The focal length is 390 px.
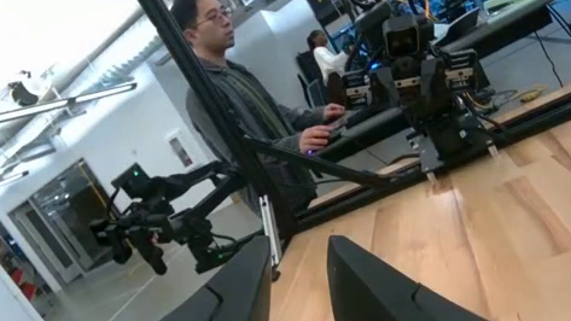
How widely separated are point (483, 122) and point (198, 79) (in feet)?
1.818

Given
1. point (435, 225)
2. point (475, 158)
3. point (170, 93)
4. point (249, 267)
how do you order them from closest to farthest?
1. point (249, 267)
2. point (435, 225)
3. point (475, 158)
4. point (170, 93)

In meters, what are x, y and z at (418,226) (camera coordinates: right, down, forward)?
(0.196, 0.098, 0.584)

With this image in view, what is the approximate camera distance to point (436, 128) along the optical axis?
712 mm

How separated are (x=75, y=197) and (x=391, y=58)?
204.42 inches

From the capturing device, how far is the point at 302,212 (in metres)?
0.861

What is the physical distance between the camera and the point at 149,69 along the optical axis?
5.369 meters

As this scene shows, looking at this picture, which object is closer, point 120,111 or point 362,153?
point 362,153

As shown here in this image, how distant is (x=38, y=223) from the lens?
4.681 meters

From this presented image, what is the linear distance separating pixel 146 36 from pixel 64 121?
59.74 inches

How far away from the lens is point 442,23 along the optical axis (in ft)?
4.095

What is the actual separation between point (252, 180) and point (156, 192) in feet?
0.893

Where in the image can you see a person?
(234,97)

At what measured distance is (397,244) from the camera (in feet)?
1.857

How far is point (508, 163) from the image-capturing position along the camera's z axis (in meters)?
0.617

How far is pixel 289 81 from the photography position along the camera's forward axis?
547.1 cm

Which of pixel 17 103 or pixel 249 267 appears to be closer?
pixel 249 267

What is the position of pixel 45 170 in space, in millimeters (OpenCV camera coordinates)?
(-3025, 128, 4768)
